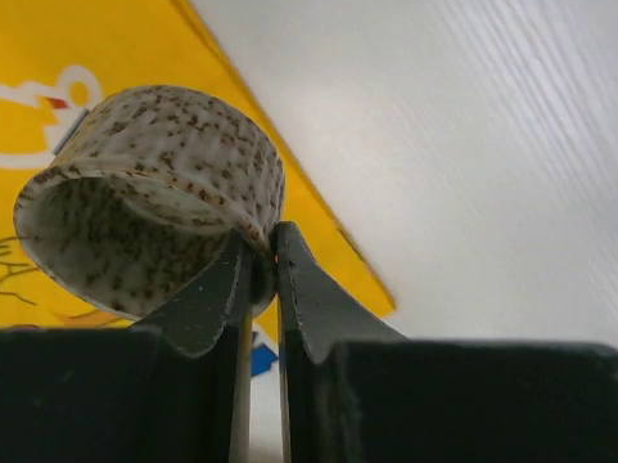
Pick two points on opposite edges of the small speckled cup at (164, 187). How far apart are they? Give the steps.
Physical span ≈ 7.6 cm
Endpoints: (28, 254), (269, 137)
Apparent span = sqrt((269 - 28)^2 + (254 - 137)^2) = 268 px
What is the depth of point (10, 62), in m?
0.323
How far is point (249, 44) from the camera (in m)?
0.295
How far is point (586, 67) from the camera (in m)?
0.271
